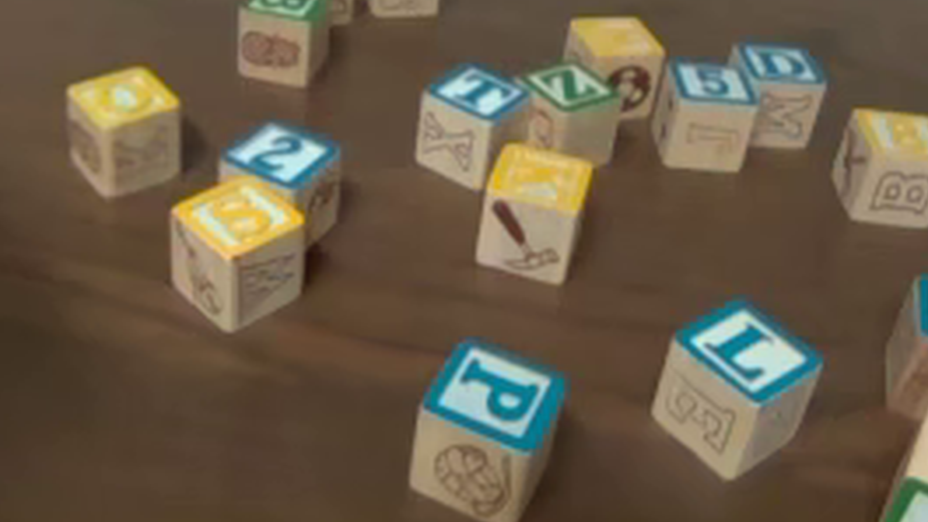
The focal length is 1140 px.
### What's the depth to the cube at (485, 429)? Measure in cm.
The depth is 27.9 centimetres.

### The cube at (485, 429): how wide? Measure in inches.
About 1.3 inches across.

